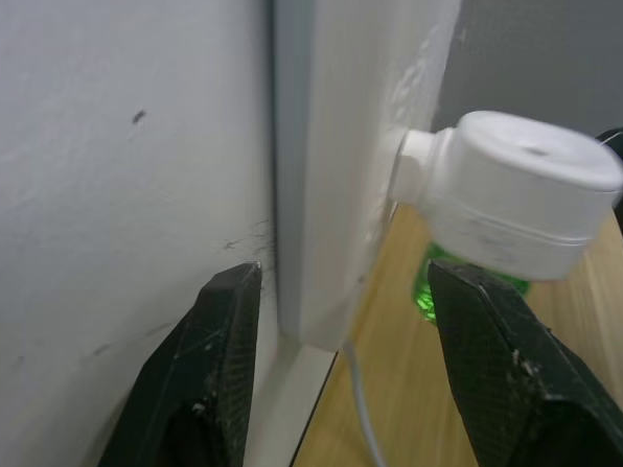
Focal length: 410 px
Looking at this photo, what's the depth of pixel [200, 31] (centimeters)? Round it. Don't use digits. seven centimetres
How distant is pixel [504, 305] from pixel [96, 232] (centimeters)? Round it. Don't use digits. seven centimetres
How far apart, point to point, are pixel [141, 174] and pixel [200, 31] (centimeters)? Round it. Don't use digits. three centimetres
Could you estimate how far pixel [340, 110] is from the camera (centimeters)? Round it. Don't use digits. eight centimetres
